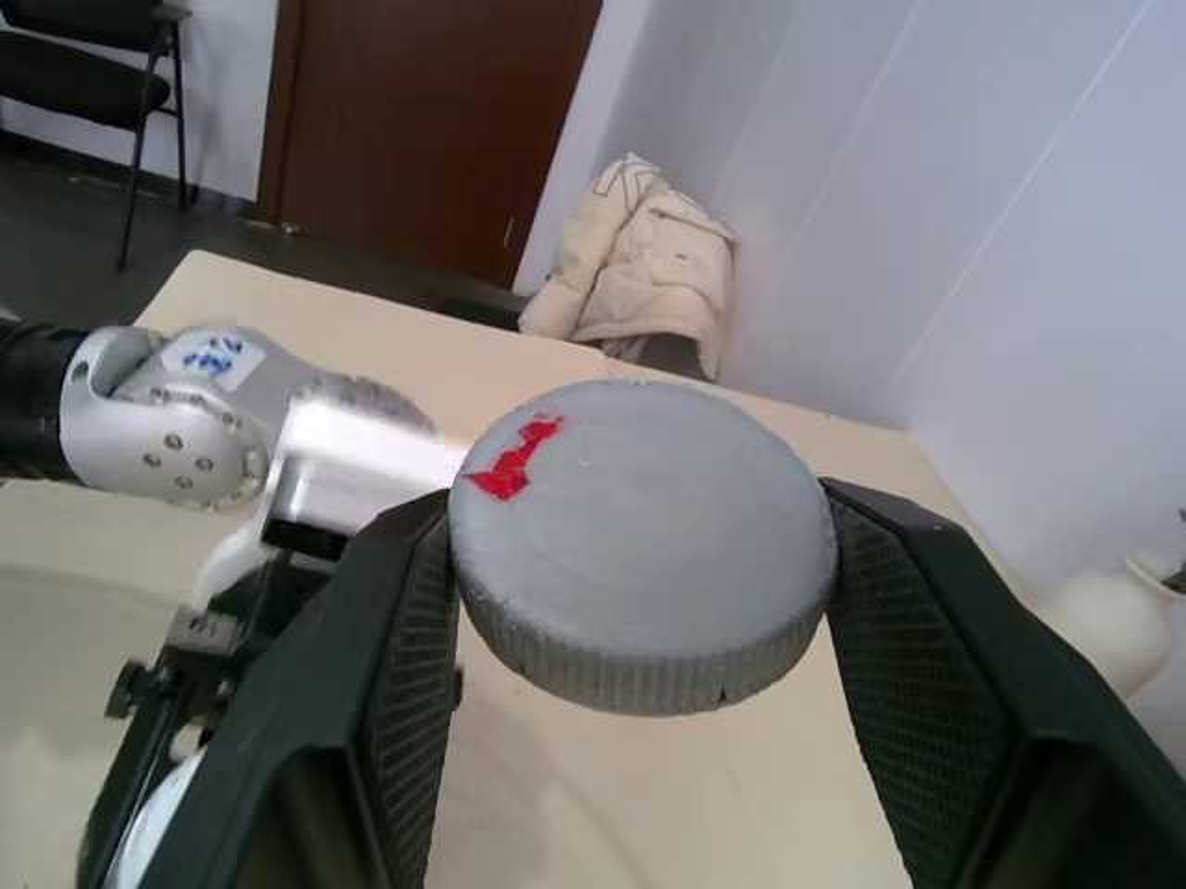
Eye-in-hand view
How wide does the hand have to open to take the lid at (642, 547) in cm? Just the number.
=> 4.7
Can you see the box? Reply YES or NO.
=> NO
